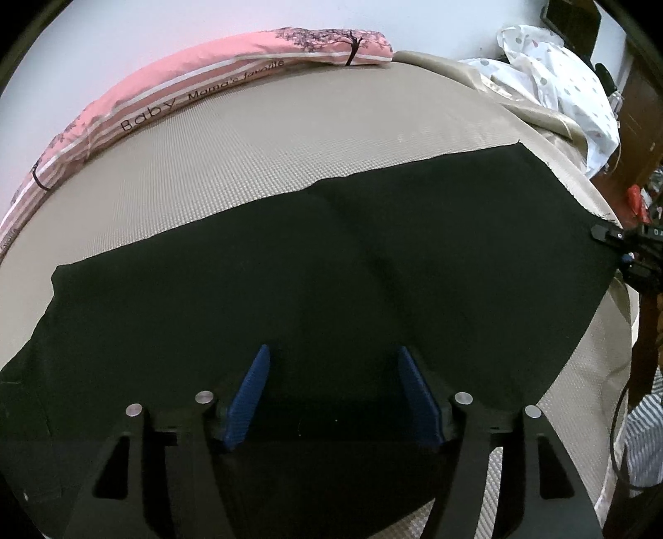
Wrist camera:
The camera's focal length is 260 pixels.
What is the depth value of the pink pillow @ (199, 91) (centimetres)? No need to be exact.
26cm
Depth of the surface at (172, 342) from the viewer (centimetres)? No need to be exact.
12cm
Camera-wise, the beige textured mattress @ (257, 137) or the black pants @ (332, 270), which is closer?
the black pants
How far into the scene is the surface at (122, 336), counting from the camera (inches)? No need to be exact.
5in
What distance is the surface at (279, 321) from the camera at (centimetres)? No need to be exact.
13cm
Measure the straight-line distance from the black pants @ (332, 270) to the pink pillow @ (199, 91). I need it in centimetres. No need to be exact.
36cm
